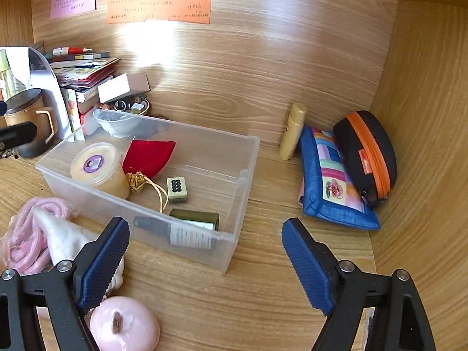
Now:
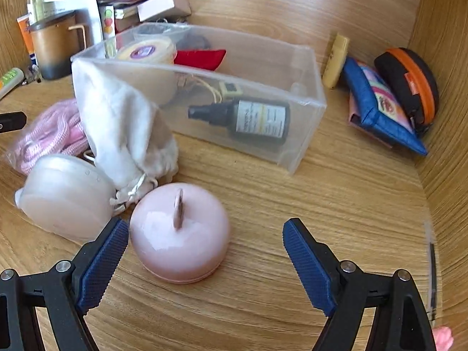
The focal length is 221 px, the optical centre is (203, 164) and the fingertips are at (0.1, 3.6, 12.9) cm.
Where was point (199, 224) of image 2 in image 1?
[131, 331]
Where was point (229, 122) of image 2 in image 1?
[166, 235]
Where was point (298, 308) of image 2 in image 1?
out of view
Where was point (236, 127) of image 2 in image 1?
[170, 241]
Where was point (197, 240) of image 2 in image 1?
[130, 341]
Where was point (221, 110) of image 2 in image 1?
[159, 224]
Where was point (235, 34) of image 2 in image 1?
[184, 125]
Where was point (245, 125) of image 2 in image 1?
[177, 241]
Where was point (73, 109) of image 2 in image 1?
[44, 213]
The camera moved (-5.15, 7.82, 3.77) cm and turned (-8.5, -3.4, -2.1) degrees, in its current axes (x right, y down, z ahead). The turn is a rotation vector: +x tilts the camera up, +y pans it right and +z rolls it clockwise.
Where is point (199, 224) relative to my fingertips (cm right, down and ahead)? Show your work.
In image 1: (131, 331)
Lens distortion: too large to triangulate
Depth ≈ 11.6 cm
Right of the camera = (x - centre x) * depth / focal length = (199 - 203) * 11.6 / 221 = -0.2 cm
Down from the camera = (y - centre y) * depth / focal length = (224 - 164) * 11.6 / 221 = 3.1 cm
Offset = (right, down, depth) - fingertips = (-0.2, 3.1, 11.6) - (0.1, 3.6, 12.9) = (-0.3, -0.5, -1.3) cm
Between the fingers? yes
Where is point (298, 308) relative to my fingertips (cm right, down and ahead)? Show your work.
In image 1: out of view, so can't triangulate
Depth ≈ 11.5 cm
Right of the camera ≈ 6.4 cm
Down from the camera ≈ 9.7 cm
Offset = (right, down, depth) - fingertips = (6.4, 9.7, 11.5) - (0.1, 3.6, 12.9) = (6.3, 6.1, -1.4) cm
Between the fingers? no
